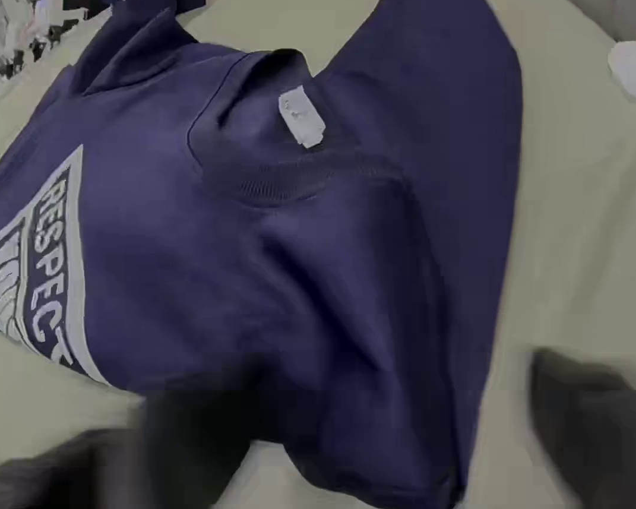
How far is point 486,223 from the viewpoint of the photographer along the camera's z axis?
0.144 m

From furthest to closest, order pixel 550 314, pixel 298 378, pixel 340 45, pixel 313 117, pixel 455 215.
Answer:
pixel 340 45, pixel 313 117, pixel 455 215, pixel 550 314, pixel 298 378

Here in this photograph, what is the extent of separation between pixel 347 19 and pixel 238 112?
0.231 metres

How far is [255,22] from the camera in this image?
0.346 m

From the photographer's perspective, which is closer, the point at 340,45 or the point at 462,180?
the point at 462,180

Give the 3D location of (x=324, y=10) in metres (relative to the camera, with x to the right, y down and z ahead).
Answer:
(-0.005, -0.281, 0.327)

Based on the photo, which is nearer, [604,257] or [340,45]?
[604,257]

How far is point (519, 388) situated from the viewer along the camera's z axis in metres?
0.111

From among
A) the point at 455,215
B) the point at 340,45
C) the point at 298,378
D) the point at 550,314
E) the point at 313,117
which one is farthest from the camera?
the point at 340,45

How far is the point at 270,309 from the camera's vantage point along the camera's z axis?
0.109 metres

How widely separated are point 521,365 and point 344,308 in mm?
81

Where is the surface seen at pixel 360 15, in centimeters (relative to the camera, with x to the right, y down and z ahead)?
(3.5, -25.9, 30.4)

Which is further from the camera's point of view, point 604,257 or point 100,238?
point 100,238

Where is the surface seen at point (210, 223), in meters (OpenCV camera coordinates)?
(-0.054, -0.014, 0.166)

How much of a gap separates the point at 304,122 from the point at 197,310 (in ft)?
0.371

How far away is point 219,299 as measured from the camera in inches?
5.77

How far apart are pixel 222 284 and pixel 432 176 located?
0.111m

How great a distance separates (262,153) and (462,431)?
157 millimetres

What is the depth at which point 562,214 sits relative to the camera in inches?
5.56

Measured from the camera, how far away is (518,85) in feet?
0.610

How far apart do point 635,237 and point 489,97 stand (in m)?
0.124

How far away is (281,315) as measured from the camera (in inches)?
4.19

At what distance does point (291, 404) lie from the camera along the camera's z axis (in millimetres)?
95
